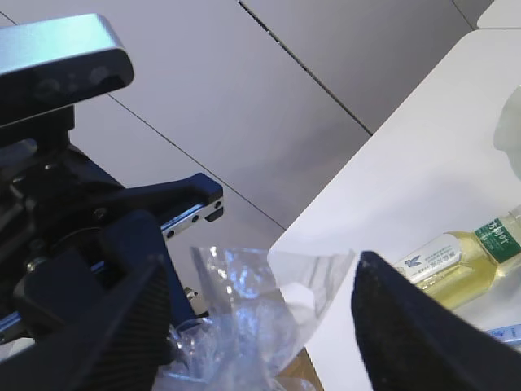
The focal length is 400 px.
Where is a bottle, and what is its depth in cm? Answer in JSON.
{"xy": [457, 266], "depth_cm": 44.5}
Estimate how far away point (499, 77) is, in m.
0.67
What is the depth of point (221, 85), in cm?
124.4
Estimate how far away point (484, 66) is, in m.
0.71
